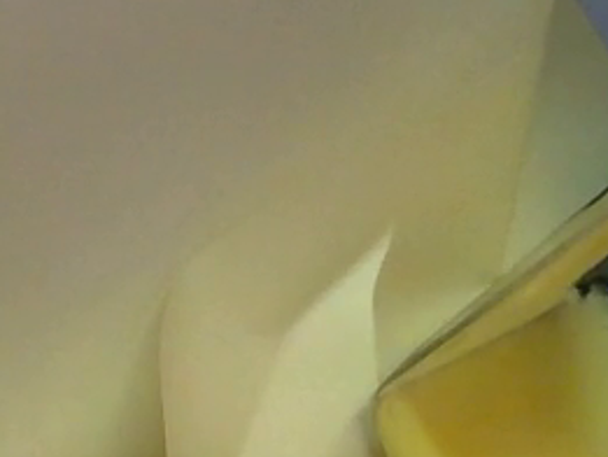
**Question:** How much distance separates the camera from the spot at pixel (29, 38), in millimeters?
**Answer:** 90mm.

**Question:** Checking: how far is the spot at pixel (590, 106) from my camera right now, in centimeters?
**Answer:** 12.1cm.

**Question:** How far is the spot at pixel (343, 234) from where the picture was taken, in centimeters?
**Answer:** 10.6cm.

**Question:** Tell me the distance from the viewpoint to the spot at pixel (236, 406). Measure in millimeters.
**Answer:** 100mm.

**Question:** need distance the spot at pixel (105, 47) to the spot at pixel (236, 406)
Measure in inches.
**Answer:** 1.6in.

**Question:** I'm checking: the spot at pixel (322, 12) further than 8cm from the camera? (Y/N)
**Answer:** Y.

